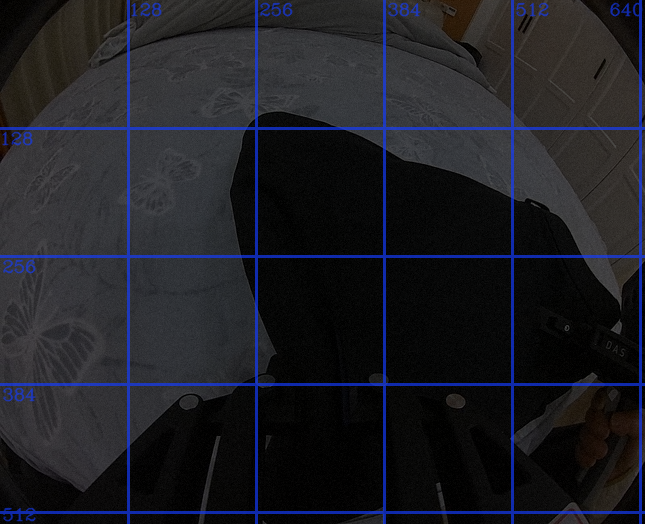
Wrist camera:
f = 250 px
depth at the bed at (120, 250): 127 millimeters.
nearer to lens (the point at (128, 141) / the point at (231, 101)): The point at (128, 141).
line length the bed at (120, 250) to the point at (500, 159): 507 millimeters.
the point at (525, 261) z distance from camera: 168 millimeters.
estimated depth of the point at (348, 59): 387 millimeters.
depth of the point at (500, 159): 313 millimeters.
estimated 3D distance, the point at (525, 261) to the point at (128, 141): 401 millimeters.
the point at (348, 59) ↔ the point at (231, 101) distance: 342 millimeters.
